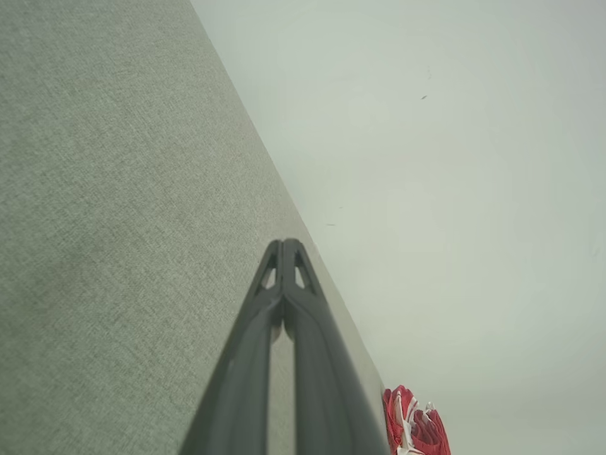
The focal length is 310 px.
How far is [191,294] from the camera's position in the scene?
0.198 metres

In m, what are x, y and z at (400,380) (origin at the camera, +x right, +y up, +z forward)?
(0.303, -0.476, 0.944)

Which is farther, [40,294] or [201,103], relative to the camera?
[201,103]

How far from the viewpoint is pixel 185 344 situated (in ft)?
0.591

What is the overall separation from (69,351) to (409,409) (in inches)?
26.83

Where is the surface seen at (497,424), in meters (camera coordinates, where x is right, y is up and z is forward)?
(0.675, -0.683, 1.046)

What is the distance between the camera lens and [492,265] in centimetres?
73.7

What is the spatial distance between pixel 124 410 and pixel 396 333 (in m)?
0.822

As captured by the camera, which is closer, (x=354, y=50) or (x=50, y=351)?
(x=50, y=351)

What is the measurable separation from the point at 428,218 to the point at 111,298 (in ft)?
2.139

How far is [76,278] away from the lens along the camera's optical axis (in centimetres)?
13.6

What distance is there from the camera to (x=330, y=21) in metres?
0.512

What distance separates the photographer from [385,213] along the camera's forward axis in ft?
2.224

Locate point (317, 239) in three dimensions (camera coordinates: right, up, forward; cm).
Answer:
(3.3, -2.9, 71.3)

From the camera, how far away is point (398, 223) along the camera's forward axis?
0.688 metres

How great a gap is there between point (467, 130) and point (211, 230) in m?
0.550

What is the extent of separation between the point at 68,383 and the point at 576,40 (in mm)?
778

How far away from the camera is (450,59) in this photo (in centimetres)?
53.8

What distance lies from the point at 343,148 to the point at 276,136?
13.3cm

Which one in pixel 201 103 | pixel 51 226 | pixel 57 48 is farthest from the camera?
pixel 201 103

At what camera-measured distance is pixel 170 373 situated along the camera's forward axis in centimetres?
16.5

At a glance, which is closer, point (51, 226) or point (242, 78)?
point (51, 226)

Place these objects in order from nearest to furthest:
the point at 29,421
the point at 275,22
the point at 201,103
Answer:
the point at 29,421 < the point at 201,103 < the point at 275,22
